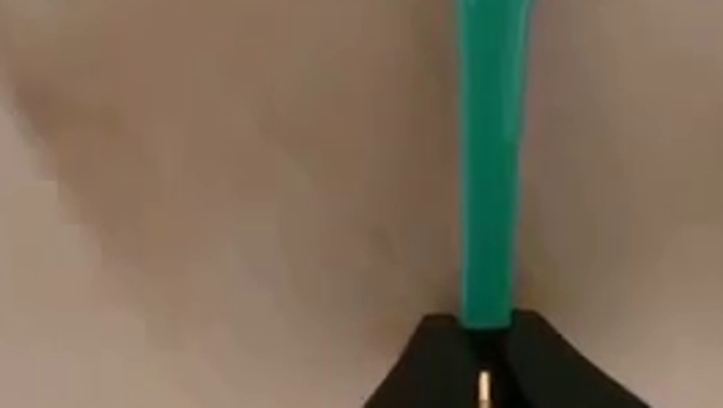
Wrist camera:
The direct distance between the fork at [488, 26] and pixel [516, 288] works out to 32 mm.
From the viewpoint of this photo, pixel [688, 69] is 98 mm away.
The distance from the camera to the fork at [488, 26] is 95 mm.
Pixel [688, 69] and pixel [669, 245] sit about 21 mm from each other.
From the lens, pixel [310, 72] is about 100 mm away.
